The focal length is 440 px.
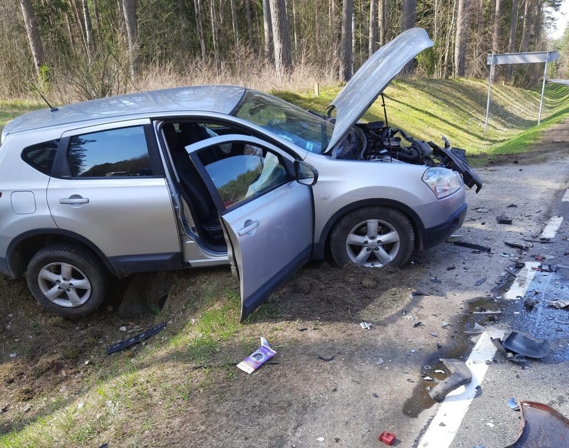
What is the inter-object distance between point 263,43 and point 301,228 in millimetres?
32398

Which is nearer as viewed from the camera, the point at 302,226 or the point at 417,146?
the point at 302,226

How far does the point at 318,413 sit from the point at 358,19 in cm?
3681

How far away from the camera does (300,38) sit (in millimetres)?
30406

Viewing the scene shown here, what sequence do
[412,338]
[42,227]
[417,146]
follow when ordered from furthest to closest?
1. [417,146]
2. [42,227]
3. [412,338]

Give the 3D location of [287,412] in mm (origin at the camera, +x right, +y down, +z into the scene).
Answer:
(16, 1234, 2869)

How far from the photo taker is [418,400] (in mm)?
2895

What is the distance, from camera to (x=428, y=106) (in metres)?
17.6

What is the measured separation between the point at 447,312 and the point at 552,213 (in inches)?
125

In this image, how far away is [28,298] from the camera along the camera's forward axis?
17.2 ft

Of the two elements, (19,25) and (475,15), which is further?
(475,15)

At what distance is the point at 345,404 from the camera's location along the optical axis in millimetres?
2893

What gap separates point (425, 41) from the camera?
4312mm

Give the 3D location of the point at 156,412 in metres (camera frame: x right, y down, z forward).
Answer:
(-0.87, 1.27, 2.97)

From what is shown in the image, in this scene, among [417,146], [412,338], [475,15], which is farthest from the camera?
[475,15]

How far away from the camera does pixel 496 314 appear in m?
3.74

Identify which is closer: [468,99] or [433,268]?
[433,268]

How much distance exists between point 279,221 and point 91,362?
2456 mm

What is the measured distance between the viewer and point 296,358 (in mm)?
3369

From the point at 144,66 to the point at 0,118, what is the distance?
5766 millimetres

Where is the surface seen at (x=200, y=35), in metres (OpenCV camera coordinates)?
(-5.69, -12.79, 29.83)

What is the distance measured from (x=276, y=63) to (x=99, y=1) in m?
19.6

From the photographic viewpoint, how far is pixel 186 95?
473 centimetres
